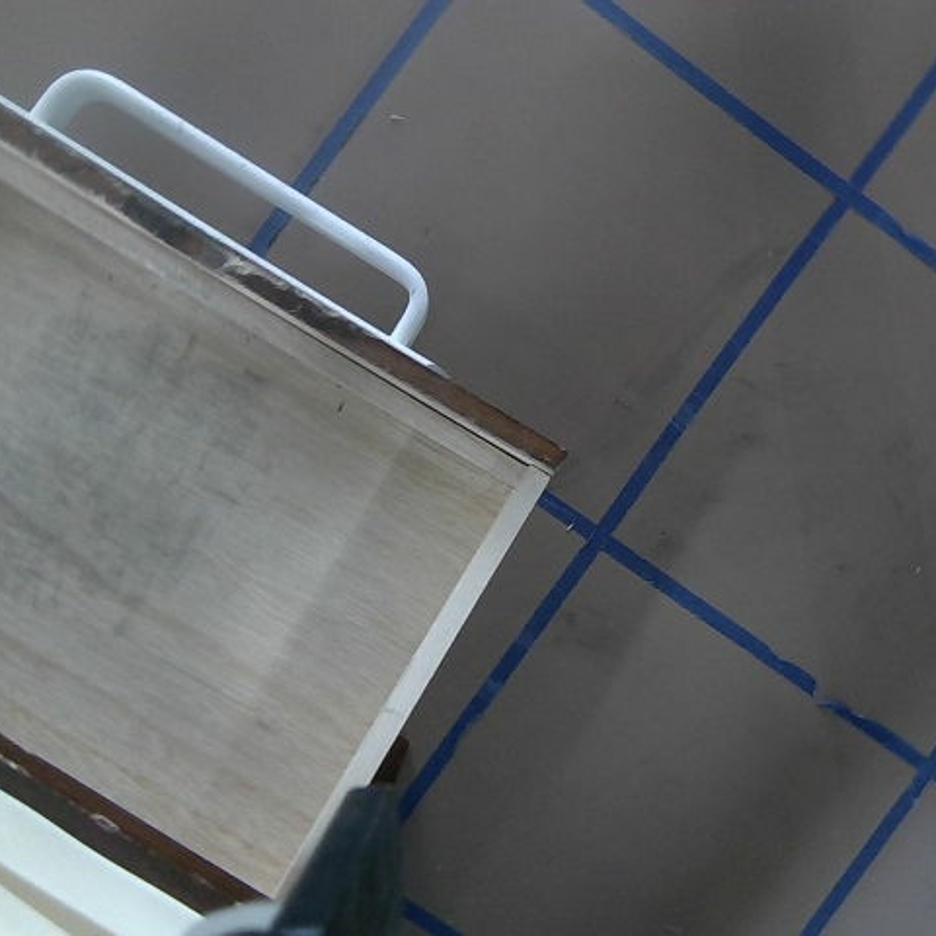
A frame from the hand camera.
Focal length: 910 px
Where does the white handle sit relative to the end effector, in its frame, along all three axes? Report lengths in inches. 8.2 in left, then 7.2 in up, then 7.8 in forward
